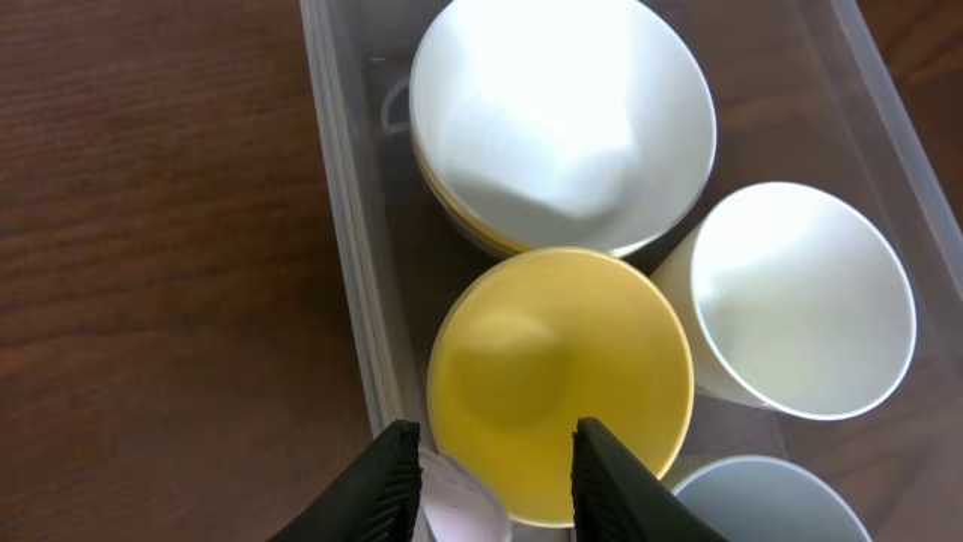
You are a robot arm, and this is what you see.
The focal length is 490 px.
**Question:** fingertips to the left of the yellow cup near (x=560, y=303)?
A. Yes
B. No
**Answer:** A

**Question:** Looking at the picture, would you say the white bowl near (x=563, y=118) is left or right of the white cup near (x=780, y=280)?
A. left
B. right
**Answer:** A

**Question:** relative to the white cup near (x=780, y=280), is the white bowl near (x=563, y=118) down or up in the photo
A. up
B. down
**Answer:** A

**Question:** Measured from the camera, is the white bowl near (x=563, y=118) closer or farther than the yellow cup near (x=560, y=303)?
A. closer
B. farther
**Answer:** B

